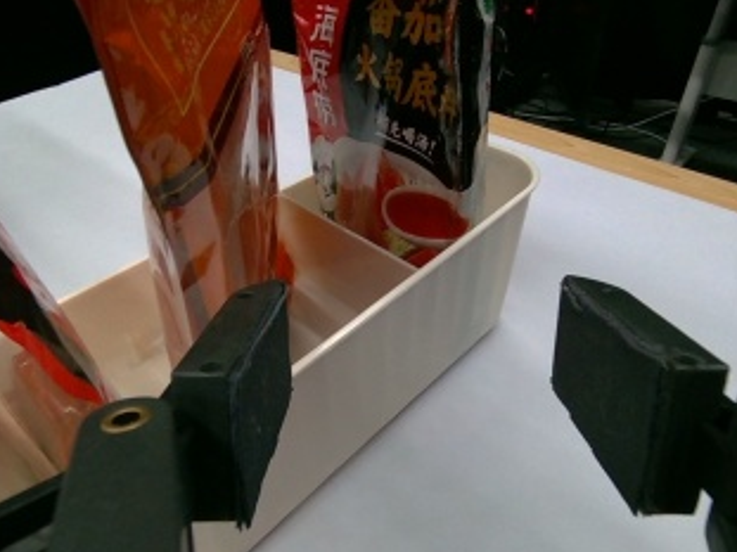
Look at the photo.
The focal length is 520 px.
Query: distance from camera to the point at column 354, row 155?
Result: 25.6 cm
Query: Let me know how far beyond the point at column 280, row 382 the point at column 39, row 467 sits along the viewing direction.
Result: 9.7 cm
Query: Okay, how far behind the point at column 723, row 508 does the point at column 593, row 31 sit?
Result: 144.5 cm
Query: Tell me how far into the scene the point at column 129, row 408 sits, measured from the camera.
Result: 6.7 cm
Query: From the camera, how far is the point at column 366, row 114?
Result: 23.8 cm
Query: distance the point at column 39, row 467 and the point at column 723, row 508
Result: 21.4 cm
